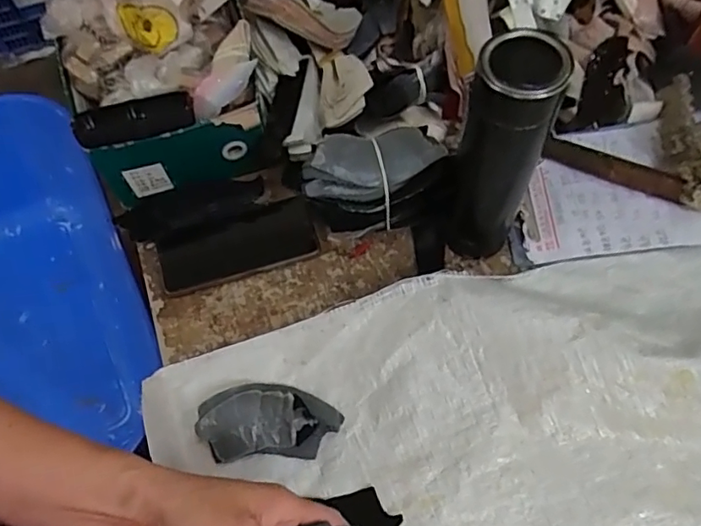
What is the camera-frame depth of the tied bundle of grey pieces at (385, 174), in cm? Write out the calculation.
Edges: (301, 188), (450, 172)
Actual size parallel to the image plane ≈ 14.7 cm
Size in the image = √((450 - 301)² + (188 - 172)²) = 150 px
Focal length ≈ 550 px
Depth = focal length · actual size / size in the image = 550 · 14.7 / 150 = 53.9 cm
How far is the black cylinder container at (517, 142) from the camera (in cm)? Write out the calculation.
Edges: (537, 29), (459, 254)
Actual size parallel to the image plane ≈ 20.3 cm
Size in the image = √((537 - 459)² + (254 - 29)²) = 238 px
Depth = focal length · actual size / size in the image = 550 · 20.3 / 238 = 46.9 cm
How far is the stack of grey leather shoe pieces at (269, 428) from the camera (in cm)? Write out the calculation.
Edges: (195, 425), (344, 418)
Actual size parallel to the image plane ≈ 13.2 cm
Size in the image = √((344 - 195)² + (425 - 418)²) = 149 px
Depth = focal length · actual size / size in the image = 550 · 13.2 / 149 = 48.7 cm
